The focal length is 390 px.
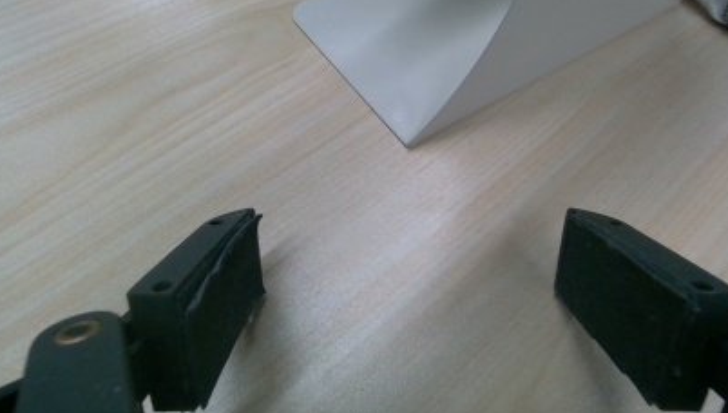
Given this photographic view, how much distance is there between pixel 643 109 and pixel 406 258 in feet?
0.336

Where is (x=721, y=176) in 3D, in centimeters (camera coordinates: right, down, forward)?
(11.3, -0.9, 12.1)

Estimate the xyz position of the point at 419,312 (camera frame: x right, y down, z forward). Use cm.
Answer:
(1.4, 2.8, 10.2)

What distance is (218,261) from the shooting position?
7.1 cm

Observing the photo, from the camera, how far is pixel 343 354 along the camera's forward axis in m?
0.097

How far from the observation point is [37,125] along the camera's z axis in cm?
13.2

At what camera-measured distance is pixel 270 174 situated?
0.402 ft

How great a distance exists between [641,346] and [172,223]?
0.379 feet

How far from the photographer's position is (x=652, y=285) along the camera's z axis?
62 mm

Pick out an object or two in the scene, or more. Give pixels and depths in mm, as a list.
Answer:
- light wood-grain tabletop (124, 98): 138 mm

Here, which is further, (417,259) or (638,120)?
(638,120)

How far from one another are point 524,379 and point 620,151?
0.082 metres

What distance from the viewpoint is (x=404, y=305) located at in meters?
0.103

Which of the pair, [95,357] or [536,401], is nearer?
[95,357]

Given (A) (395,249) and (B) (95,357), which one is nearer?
(B) (95,357)

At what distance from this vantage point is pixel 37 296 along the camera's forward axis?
104 mm

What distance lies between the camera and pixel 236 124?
132 millimetres

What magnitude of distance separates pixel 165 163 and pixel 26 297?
0.164 feet
